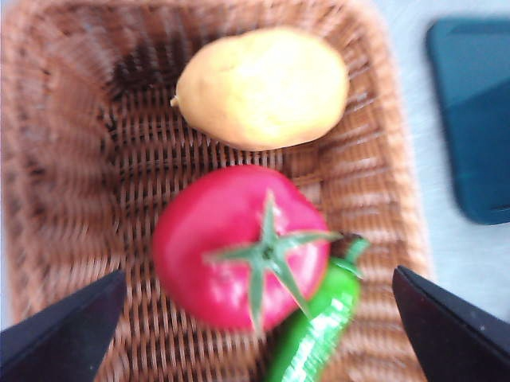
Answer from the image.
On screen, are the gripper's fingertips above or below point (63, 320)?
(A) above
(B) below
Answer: A
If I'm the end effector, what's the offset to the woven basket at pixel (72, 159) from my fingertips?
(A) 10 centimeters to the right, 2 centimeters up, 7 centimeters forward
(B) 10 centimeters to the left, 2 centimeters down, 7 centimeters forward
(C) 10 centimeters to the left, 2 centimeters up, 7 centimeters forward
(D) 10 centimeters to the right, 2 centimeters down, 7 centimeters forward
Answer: C
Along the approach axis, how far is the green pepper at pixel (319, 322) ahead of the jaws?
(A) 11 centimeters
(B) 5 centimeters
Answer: B
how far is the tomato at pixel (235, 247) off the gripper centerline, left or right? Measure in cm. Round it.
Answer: 1 centimeter to the left
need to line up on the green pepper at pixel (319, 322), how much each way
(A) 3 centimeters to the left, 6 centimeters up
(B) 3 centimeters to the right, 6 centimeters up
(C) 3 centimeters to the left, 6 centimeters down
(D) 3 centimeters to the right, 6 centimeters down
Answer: D
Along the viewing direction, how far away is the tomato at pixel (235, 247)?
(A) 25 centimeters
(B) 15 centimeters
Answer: B
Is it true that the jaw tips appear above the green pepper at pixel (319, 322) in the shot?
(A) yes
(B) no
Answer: A
